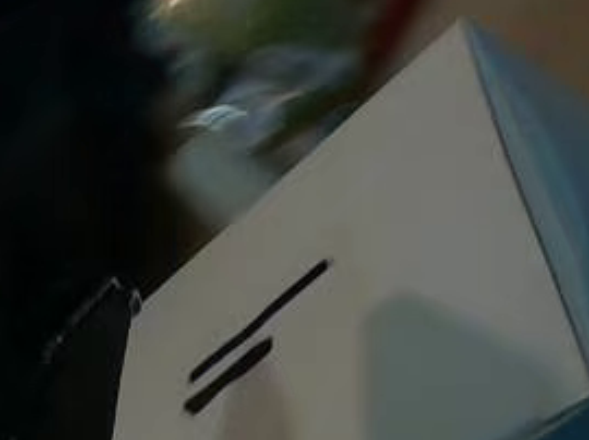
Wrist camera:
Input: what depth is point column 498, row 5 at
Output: 16.1 centimeters
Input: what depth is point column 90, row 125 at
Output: 21.5 centimeters
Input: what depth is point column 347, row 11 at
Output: 17.8 centimeters
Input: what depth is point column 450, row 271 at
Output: 10.9 centimeters
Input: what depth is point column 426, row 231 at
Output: 11.4 centimeters
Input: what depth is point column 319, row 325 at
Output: 12.4 centimeters
